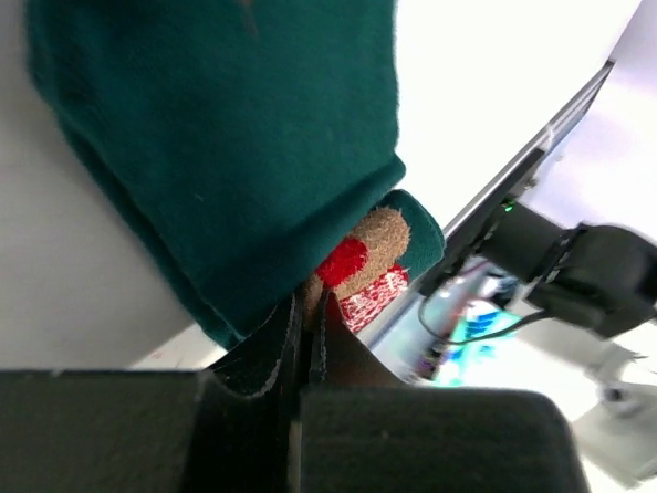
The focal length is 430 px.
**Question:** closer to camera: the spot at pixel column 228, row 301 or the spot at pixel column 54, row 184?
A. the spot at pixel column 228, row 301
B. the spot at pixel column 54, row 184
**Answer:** B

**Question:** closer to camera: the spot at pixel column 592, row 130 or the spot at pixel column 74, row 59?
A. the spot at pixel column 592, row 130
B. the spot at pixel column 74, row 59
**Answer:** B

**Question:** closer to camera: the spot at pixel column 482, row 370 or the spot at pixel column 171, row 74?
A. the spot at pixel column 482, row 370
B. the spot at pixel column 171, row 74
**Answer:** B

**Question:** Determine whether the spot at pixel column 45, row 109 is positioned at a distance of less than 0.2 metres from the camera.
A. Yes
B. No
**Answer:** A

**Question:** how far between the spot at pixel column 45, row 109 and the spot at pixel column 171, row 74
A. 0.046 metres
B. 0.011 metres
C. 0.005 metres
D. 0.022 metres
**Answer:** D

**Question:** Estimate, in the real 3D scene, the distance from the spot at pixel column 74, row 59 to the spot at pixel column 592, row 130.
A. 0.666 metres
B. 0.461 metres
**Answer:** A

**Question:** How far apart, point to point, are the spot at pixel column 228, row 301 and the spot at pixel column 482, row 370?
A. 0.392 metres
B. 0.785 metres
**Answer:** B

